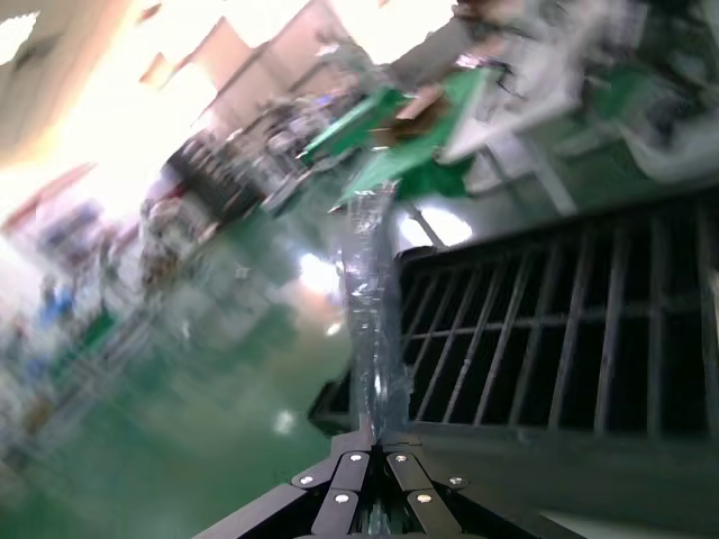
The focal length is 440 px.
Out of the spot at pixel 447,307 and the spot at pixel 272,135, closest to the camera is the spot at pixel 447,307.
The distance between the camera and the spot at pixel 471,274 comes out to 0.65 metres.
The estimated depth of the spot at pixel 551,65 from the camera is 1.65 metres.
In this image, the depth of the spot at pixel 185,438 is roughly 3.05 metres.
Straight-line distance, the spot at pixel 471,274 to the spot at pixel 185,438: 3.00 metres.
The spot at pixel 429,124 lies at a distance from the spot at pixel 272,135 of about 5.06 metres.
The spot at pixel 429,124 is at a depth of 2.03 metres.
